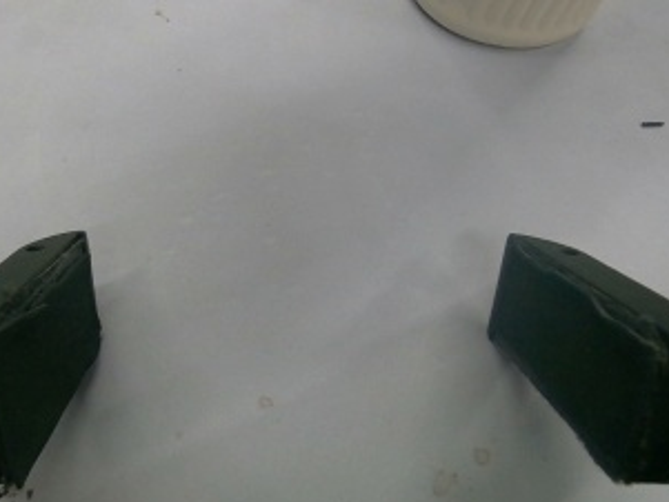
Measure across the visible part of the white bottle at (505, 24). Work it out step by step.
Actual size: about 4.0 cm
Opposite edges: (441, 24), (585, 24)
Size in pixels = 585 - 441 = 144 px
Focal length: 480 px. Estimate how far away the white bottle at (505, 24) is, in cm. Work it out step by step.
Distance = focal length * actual size / size in pixels = 480 * 4.0 / 144 = 13.3 cm
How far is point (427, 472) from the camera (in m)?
0.09
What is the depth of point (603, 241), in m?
0.11
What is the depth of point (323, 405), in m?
0.10
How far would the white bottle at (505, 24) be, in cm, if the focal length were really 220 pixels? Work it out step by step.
Distance = focal length * actual size / size in pixels = 220 * 4.0 / 144 = 6.1 cm
